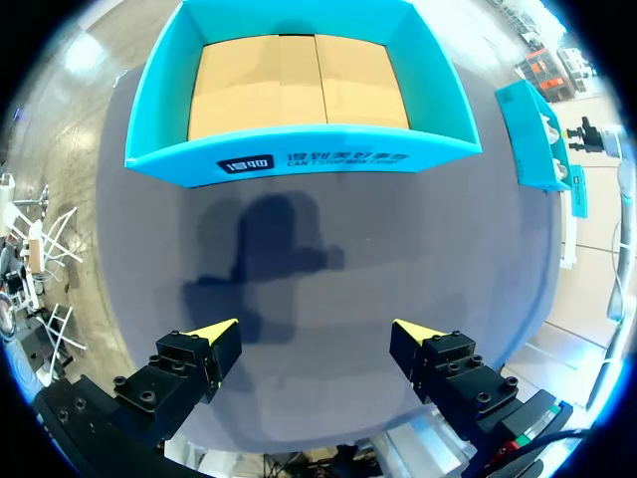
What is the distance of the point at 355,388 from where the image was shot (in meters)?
0.34

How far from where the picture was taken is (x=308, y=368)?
317mm

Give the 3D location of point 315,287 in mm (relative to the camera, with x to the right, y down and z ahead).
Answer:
(-3, 63, 302)

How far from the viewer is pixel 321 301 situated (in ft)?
1.00

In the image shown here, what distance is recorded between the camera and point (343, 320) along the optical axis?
12.43 inches

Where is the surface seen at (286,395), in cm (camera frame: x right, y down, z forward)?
(-5.8, 28.6, 31.9)

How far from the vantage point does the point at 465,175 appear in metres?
0.33

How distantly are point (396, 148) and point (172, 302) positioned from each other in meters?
0.37

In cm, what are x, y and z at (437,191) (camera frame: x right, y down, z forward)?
(21.2, -9.2, 31.9)

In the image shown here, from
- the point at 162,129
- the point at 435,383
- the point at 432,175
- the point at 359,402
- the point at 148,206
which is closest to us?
the point at 435,383

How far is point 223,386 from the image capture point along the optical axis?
0.980 feet

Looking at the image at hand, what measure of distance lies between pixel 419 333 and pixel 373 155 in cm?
19.0

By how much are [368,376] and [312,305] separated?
200 millimetres

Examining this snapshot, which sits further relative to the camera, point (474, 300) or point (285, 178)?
point (474, 300)

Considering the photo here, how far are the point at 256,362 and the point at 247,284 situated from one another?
14.3 cm

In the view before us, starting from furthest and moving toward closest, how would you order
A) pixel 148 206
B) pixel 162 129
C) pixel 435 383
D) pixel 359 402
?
1. pixel 359 402
2. pixel 148 206
3. pixel 162 129
4. pixel 435 383

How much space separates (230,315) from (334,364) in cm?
19.6

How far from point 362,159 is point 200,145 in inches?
6.97

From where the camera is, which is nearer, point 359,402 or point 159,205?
point 159,205

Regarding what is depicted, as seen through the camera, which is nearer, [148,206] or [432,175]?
[148,206]

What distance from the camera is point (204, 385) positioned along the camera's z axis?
0.204ft

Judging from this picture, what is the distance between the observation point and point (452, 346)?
6.5cm

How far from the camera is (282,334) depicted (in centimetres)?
30.3
